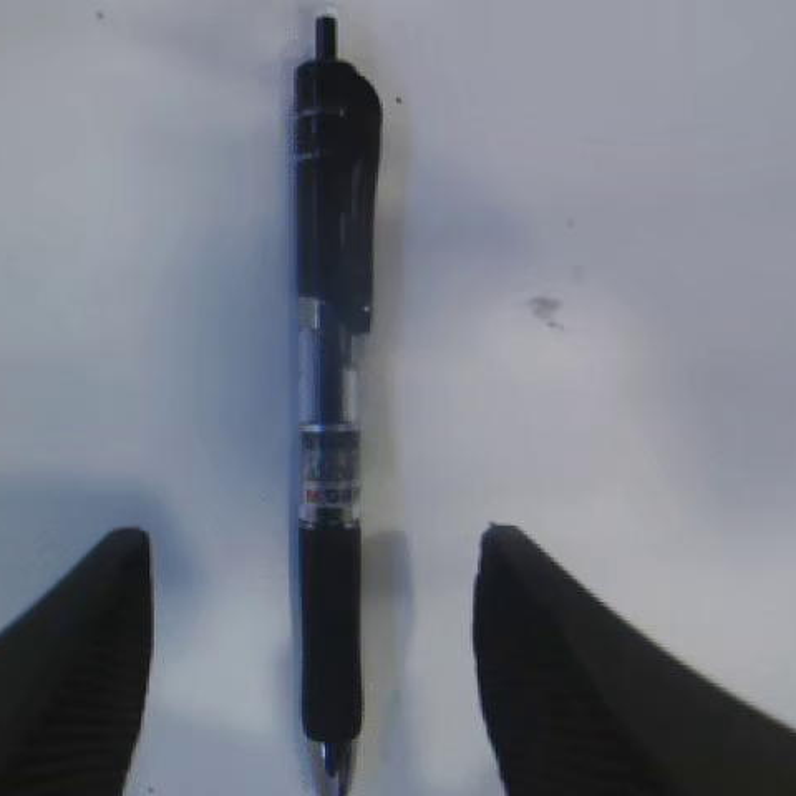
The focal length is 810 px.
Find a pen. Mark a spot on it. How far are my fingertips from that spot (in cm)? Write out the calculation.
Where the fingertips would meet: pixel (314, 587), depth ~ 12.0 cm
Pen: pixel (332, 450), depth ~ 14.2 cm
Forward = object depth - fingertip depth = 14.2 - 12.0 = 2.2 cm
Right of the fingertips ~ 0.4 cm
Down from the fingertips ~ -1.8 cm
Distance = sqrt(forward**2 + right**2 + down**2) = sqrt(2.2**2 + 0.4**2 + (-1.8)**2) = 2.9 cm
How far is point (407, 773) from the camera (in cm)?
15.2
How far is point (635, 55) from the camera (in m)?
0.149
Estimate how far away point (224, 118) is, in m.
0.151
